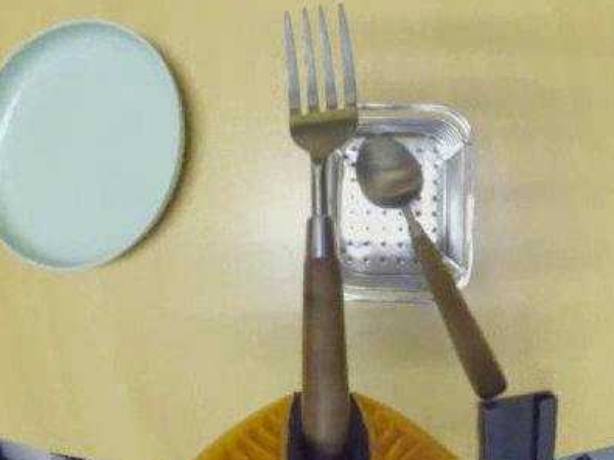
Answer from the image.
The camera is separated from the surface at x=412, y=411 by 309 mm.
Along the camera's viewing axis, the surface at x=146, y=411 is 339 mm out.
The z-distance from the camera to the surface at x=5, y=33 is 367 mm.
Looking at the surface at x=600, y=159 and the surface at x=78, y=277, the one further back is the surface at x=78, y=277.
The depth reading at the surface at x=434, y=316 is 309 mm.
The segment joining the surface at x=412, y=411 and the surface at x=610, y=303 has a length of 156 mm.
